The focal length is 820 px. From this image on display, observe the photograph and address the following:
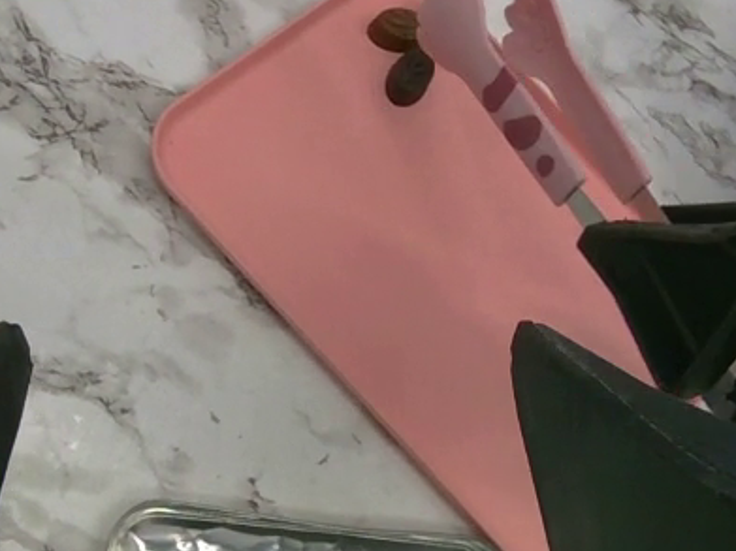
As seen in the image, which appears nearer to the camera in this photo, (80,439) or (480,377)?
(80,439)

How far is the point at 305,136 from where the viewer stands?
434 millimetres

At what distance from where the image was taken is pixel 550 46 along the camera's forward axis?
373 millimetres

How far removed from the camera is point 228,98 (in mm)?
424

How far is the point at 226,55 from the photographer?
43.4 centimetres

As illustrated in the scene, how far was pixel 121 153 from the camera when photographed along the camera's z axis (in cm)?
39.5

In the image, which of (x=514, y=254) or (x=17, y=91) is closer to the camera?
(x=17, y=91)

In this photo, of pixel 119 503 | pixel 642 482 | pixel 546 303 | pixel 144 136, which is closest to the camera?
pixel 642 482

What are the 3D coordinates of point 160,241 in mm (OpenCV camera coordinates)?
(-101, -17, 389)

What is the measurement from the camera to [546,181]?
358mm

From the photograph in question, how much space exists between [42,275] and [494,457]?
9.33 inches

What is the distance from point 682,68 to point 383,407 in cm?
33.1

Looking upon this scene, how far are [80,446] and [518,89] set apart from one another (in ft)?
0.81

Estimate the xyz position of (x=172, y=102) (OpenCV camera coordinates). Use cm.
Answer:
(-10.2, -9.0, 41.4)

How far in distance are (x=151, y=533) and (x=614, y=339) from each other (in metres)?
0.27

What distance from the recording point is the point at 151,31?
0.42m

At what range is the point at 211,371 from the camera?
1.248ft

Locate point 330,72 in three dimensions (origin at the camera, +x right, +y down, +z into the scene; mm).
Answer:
(-22, -114, 453)

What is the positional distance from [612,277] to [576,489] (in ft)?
0.73

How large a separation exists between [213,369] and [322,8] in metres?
0.22

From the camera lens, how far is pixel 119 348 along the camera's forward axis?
1.204 ft

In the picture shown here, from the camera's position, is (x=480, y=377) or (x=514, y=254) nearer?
(x=480, y=377)

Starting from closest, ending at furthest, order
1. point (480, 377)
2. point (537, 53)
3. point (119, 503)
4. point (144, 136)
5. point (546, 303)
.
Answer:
point (119, 503), point (537, 53), point (144, 136), point (480, 377), point (546, 303)
